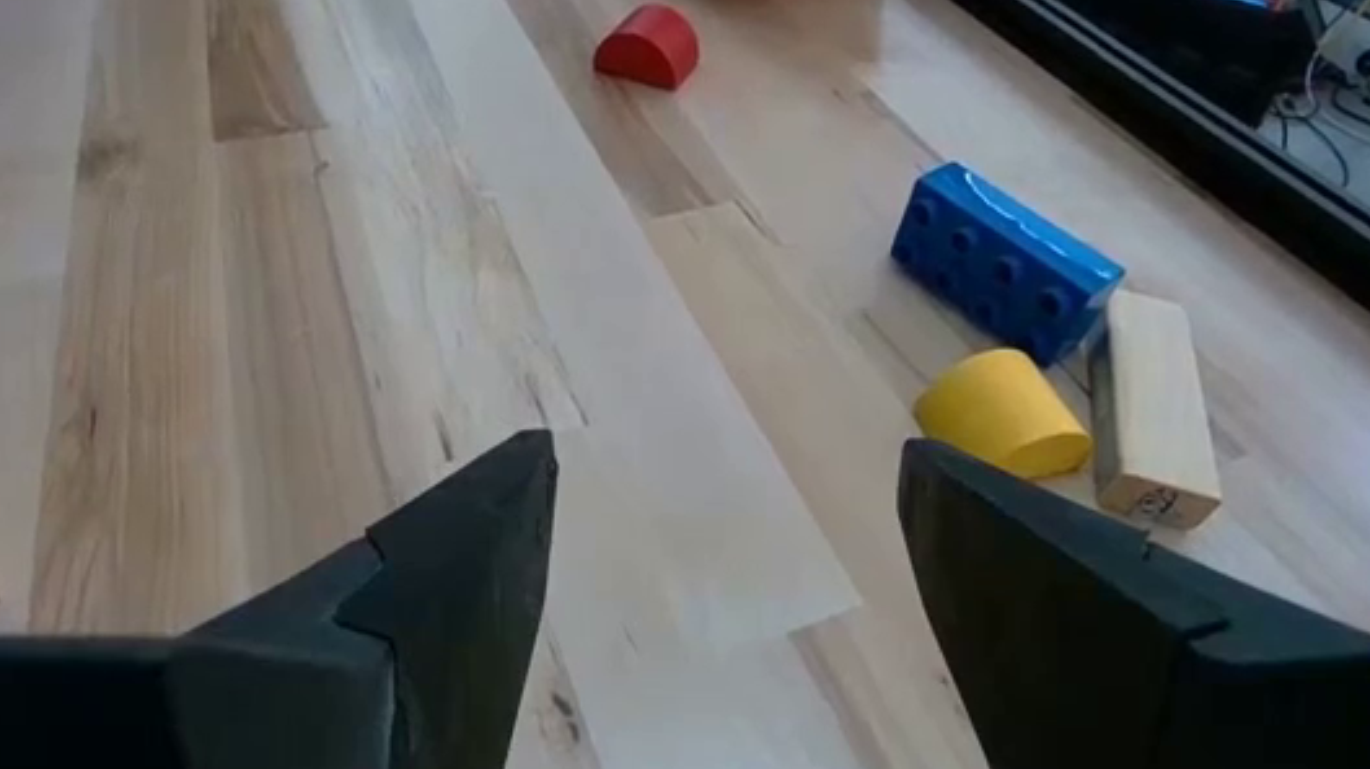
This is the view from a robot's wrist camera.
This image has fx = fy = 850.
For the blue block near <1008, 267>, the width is 0.037 m.
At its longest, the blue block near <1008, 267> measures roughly 0.066 m.
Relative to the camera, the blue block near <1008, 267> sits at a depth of 0.248 m.
